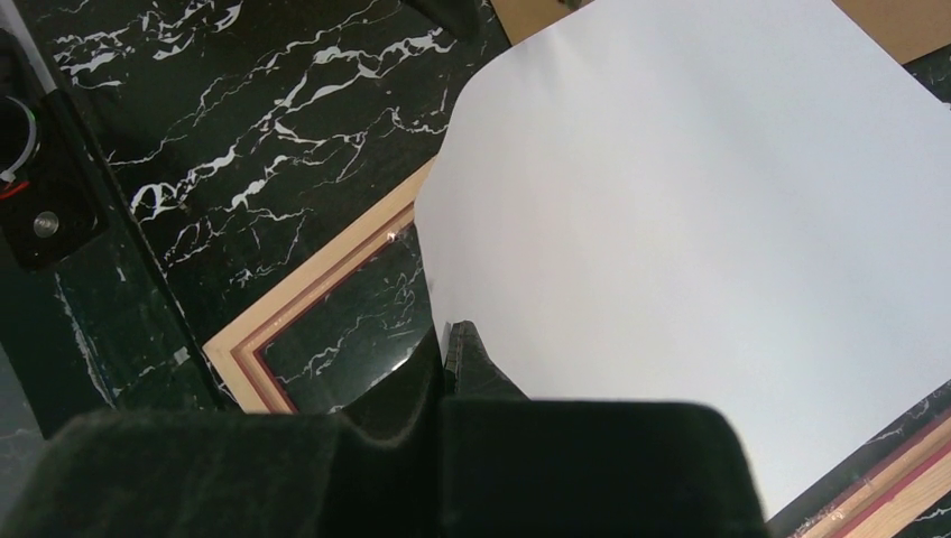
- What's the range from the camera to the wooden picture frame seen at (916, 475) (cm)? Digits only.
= 27.3
